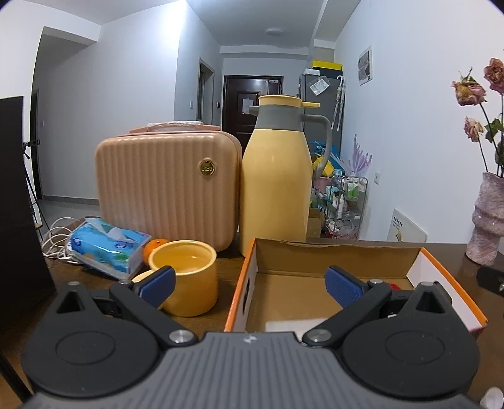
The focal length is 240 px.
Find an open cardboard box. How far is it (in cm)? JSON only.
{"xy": [334, 252], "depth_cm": 38.3}
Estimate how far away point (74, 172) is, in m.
2.733
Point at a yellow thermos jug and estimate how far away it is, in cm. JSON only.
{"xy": [277, 189], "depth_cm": 40.6}
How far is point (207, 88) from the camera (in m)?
3.652
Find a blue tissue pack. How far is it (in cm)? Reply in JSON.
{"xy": [107, 249], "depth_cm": 33.5}
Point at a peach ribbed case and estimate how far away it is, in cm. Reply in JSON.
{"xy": [167, 189], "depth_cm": 41.3}
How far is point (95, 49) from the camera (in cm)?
215.8
